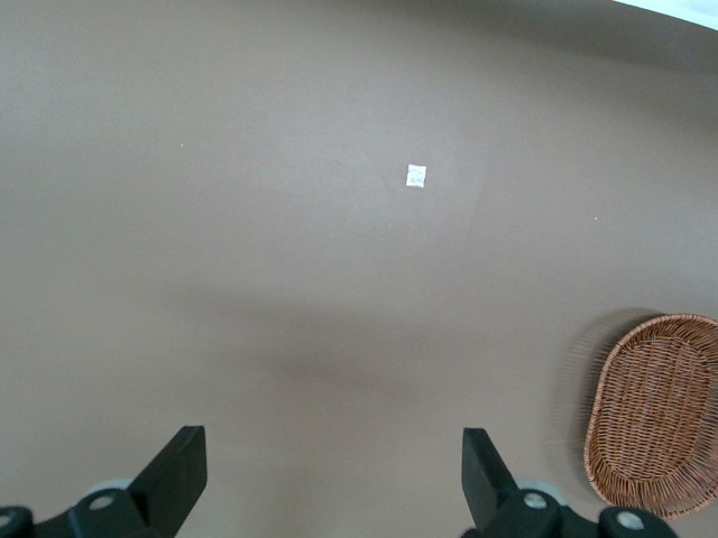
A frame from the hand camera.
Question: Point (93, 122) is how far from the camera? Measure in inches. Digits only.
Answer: 22.0

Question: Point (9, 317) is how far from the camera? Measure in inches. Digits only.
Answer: 22.9

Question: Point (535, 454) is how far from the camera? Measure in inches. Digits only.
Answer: 25.3

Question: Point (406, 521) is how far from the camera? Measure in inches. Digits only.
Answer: 25.5

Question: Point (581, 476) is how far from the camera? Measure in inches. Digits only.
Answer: 25.6

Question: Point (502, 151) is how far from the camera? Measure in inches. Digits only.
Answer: 22.8

